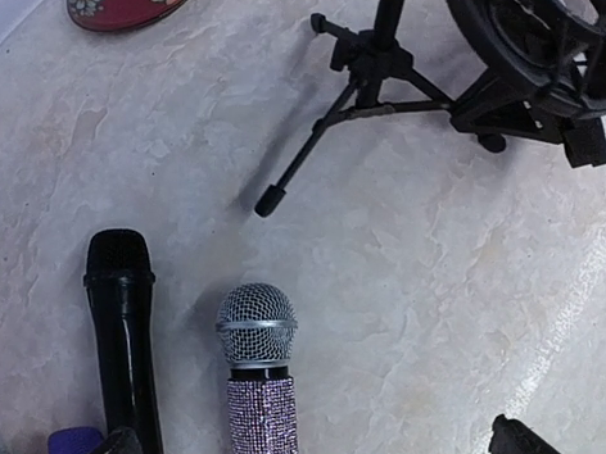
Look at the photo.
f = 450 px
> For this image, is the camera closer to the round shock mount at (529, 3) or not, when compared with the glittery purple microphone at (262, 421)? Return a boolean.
True
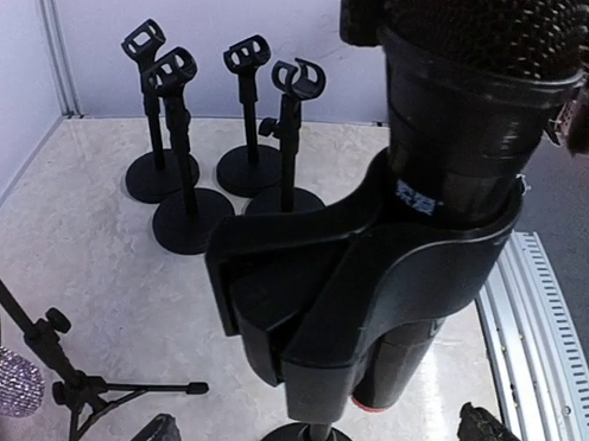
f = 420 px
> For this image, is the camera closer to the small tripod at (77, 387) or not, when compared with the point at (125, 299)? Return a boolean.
True
